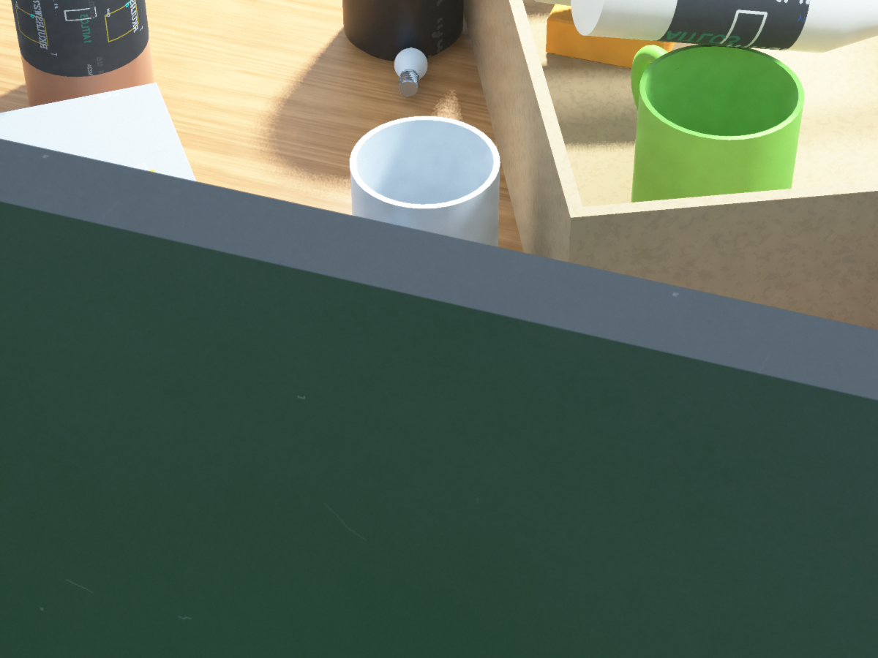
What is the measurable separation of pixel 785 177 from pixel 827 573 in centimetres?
68.8

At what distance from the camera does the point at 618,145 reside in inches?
46.44

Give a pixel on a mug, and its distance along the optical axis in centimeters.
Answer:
(716, 107), 114.4 centimeters

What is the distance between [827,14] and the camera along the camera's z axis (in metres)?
1.09

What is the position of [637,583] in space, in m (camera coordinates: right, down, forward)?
(0.044, 0.056, 0.449)

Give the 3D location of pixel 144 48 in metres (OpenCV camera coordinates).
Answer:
(-0.173, -0.164, 1.190)

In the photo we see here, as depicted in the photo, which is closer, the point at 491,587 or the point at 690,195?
the point at 491,587

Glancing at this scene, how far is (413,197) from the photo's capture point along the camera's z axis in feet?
3.56

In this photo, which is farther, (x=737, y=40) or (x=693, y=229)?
(x=737, y=40)

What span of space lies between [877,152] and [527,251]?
227mm

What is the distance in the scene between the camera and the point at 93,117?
3.606 ft

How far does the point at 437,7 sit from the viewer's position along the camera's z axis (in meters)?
1.22

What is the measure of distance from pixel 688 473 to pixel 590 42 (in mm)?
838

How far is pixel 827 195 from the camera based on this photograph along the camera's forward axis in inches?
37.76

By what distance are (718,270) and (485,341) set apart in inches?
22.88

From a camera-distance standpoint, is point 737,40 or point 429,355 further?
point 737,40

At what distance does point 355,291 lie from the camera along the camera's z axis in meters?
0.42

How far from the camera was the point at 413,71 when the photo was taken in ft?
3.98
